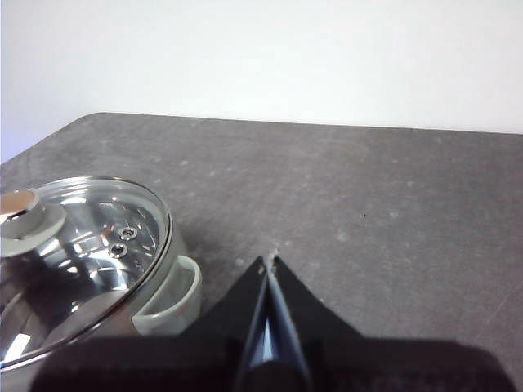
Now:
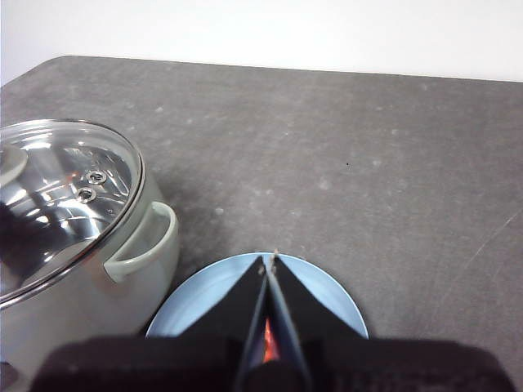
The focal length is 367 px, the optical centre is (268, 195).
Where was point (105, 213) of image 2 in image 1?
[132, 264]
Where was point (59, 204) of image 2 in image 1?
[89, 255]
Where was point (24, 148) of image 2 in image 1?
[62, 203]
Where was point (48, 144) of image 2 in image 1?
[84, 199]
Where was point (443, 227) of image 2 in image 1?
[463, 281]
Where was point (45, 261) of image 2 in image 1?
[71, 311]
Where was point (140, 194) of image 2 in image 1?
[167, 249]
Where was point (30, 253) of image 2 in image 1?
[59, 303]
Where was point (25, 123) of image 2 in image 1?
[65, 180]
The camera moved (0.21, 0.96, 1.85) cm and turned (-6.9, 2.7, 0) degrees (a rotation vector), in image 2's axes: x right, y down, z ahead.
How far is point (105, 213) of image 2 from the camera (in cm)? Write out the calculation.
Same point in image 1: (132, 264)
Lens distortion: small
Without the rotation = (132, 264) rotated by (6.9, -2.7, 0) degrees = (114, 220)
Shift in x = 114 - 105 = 9 px, too small to triangulate
Estimated depth ≈ 43.1 cm
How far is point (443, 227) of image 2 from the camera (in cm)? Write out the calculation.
Same point in image 1: (463, 281)
Lens distortion: small
Without the rotation = (463, 281) rotated by (6.9, -2.7, 0) degrees = (438, 234)
Shift in y = 234 - 227 = 7 px, too small to triangulate
Estimated depth ≈ 42.8 cm
